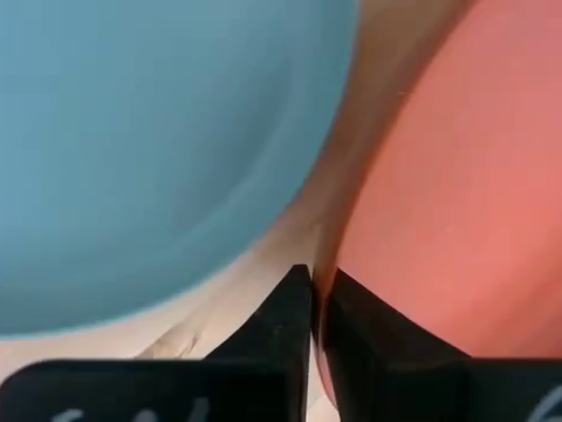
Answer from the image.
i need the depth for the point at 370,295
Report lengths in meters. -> 0.086 m
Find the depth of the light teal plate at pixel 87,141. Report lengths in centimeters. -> 12.0 cm
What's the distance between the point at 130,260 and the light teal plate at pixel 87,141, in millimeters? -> 45 mm
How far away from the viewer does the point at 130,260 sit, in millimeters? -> 138 mm
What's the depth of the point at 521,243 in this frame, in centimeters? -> 16.6 cm
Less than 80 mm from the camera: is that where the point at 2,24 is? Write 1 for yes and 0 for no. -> 0
